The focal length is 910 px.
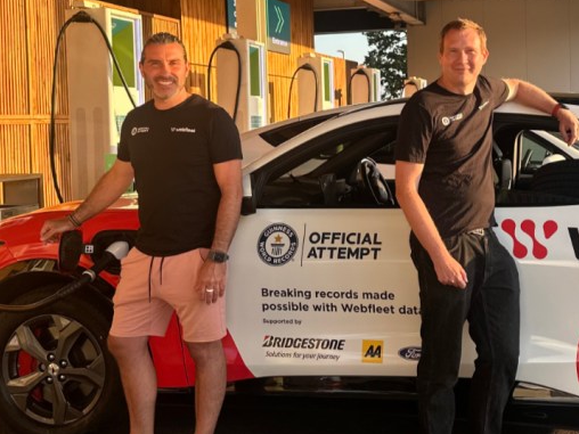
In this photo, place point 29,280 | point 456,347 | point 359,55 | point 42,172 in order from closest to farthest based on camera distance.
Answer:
1. point 456,347
2. point 29,280
3. point 42,172
4. point 359,55

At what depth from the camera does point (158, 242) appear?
391cm

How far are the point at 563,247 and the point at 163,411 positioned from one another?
2506 mm

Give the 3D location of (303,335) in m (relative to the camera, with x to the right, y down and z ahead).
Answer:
(0.06, 0.51, 3.92)

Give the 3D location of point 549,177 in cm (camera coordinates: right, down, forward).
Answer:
(109, -17, 371)

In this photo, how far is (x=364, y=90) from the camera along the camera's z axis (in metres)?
16.9

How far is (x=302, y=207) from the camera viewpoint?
3966 mm

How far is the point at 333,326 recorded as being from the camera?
12.7 ft

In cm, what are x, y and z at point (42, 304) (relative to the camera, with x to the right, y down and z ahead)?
(-111, 40, 431)

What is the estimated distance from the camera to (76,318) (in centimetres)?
437

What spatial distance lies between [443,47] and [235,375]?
1691 millimetres

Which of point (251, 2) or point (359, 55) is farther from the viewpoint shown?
point (359, 55)

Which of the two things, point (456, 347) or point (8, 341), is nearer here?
point (456, 347)

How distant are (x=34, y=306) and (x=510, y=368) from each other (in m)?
2.17

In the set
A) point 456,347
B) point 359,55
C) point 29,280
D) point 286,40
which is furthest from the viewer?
point 359,55

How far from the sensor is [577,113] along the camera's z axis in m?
3.67

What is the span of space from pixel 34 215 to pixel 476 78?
7.62 ft

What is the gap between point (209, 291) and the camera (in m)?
3.77

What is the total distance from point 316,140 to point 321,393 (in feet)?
3.61

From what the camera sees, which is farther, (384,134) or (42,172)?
(42,172)

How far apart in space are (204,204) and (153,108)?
48cm

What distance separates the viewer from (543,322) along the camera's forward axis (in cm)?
357

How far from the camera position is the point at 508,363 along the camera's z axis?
137 inches
